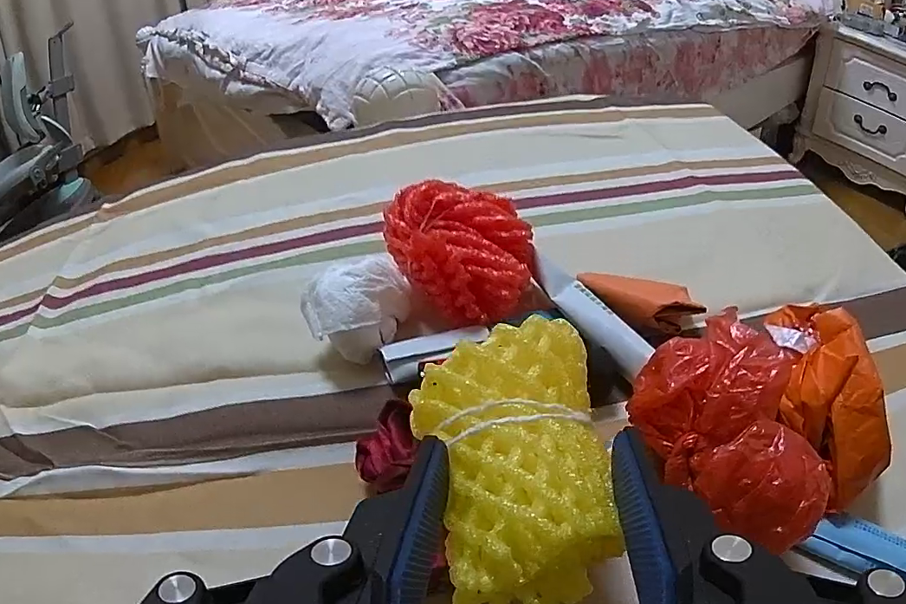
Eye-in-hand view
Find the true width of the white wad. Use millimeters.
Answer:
About 46 mm.
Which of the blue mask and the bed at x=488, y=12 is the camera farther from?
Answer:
Farther: the bed
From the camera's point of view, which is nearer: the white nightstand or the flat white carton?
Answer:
Going with the flat white carton.
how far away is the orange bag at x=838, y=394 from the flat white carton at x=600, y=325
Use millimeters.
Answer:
Straight line: 97 mm.
